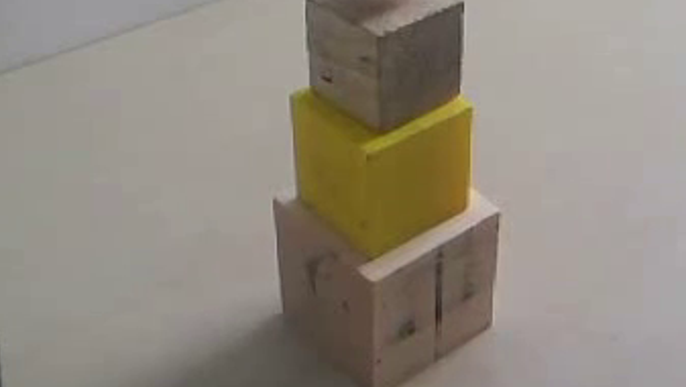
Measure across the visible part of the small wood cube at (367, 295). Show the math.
Physical span: about 10.7 cm
Endpoints: (284, 298), (493, 292)
Apparent span = sqrt((493 - 284)^2 + (298 - 292)^2) = 209 px
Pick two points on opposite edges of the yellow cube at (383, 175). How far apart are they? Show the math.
Physical span: about 8.0 cm
Endpoints: (299, 172), (470, 179)
Apparent span = sqrt((470 - 299)^2 + (179 - 172)^2) = 171 px
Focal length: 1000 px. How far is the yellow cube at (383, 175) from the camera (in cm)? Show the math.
Depth = focal length * physical span / apparent span = 1000 * 8.0 / 171 = 46.8 cm
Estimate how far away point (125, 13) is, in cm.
77.5
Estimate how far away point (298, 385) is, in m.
0.492
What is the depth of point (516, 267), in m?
0.557
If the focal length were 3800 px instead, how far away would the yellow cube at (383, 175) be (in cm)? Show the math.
Depth = focal length * physical span / apparent span = 3800 * 8.0 / 171 = 177.8 cm
